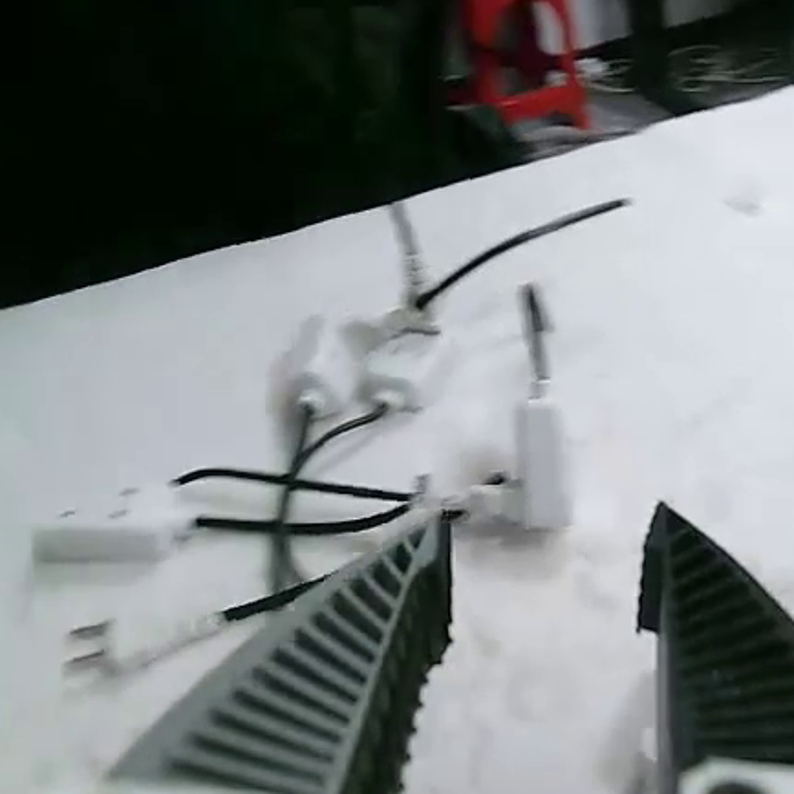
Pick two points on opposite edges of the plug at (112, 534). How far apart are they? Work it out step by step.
Real size ≈ 2.5 cm
Endpoints: (112, 498), (112, 560)
Size in the image = 560 - 498 = 62 px
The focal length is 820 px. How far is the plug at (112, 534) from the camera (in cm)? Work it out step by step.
Depth = focal length * real size / size in the image = 820 * 2.5 / 62 = 33.1 cm
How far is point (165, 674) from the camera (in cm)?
29.5
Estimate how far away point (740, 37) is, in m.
2.075
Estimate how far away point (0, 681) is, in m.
0.297
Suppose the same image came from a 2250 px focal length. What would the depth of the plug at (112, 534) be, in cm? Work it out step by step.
Depth = focal length * real size / size in the image = 2250 * 2.5 / 62 = 90.7 cm
